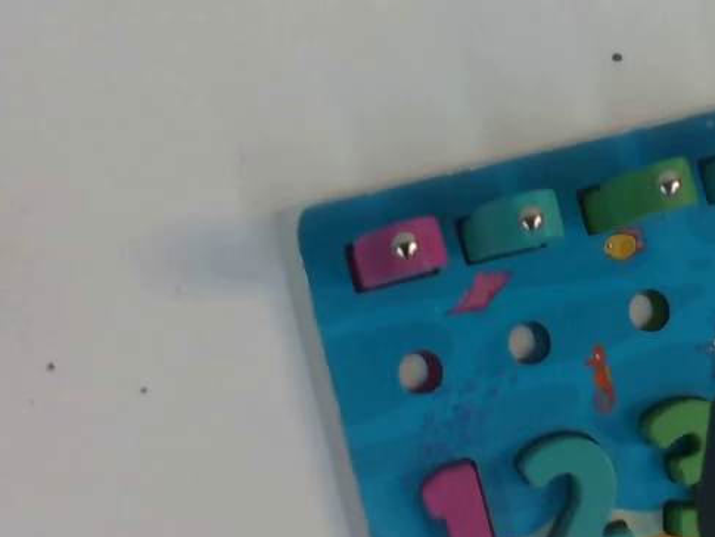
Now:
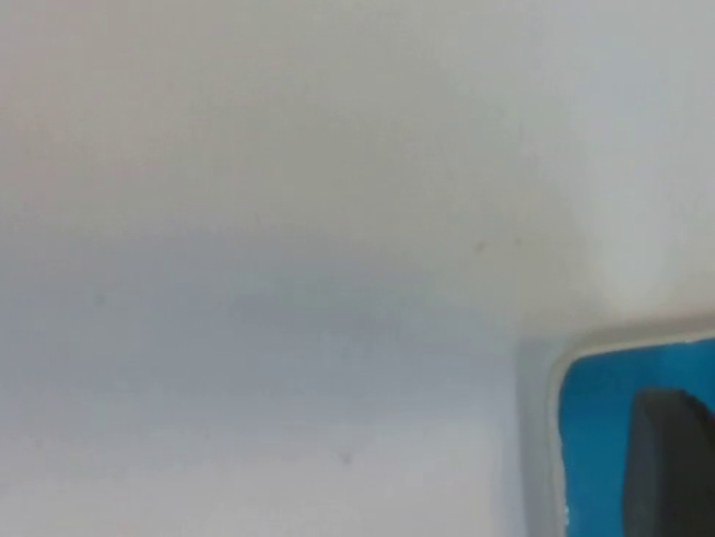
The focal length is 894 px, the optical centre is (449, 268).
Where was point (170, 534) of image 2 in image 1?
[106, 361]
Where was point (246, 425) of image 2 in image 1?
[147, 289]
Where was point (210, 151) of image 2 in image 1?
[112, 131]
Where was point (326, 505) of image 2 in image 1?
[201, 334]
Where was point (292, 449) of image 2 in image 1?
[177, 301]
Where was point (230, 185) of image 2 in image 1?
[125, 149]
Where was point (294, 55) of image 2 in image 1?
[156, 73]
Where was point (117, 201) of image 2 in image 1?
[60, 164]
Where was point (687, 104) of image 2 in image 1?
[387, 77]
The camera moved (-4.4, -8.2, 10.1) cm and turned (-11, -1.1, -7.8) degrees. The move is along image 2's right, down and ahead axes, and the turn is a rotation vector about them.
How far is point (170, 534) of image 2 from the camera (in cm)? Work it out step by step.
Same point in image 1: (106, 361)
Lens distortion: small
With the camera's turn undone = (106, 361) rotated by (11, 1.1, 7.8) degrees = (127, 143)
Parallax in y = 143 - 534 = -391 px
Pixels from centre = 143 - 268 = -125 px
Depth = (focal length * move down - pixels from centre * move ahead) / parallax = (894 * (-8.2) - (-125) * 10.1) / (-391) = (-7330.8 - (-1262.5)) / (-391) = -6068.3 / (-391) = 15.5 cm
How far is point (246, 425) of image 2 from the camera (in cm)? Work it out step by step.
Same point in image 1: (147, 289)
Lens distortion: small
With the camera's turn undone = (147, 289) rotated by (11, 1.1, 7.8) degrees = (172, 76)
Parallax in y = 76 - 425 = -349 px
Pixels from centre = 76 - 268 = -192 px
Depth = (focal length * move down - pixels from centre * move ahead) / parallax = (894 * (-8.2) - (-192) * 10.1) / (-349) = (-7330.8 - (-1939.2)) / (-349) = -5391.6 / (-349) = 15.4 cm
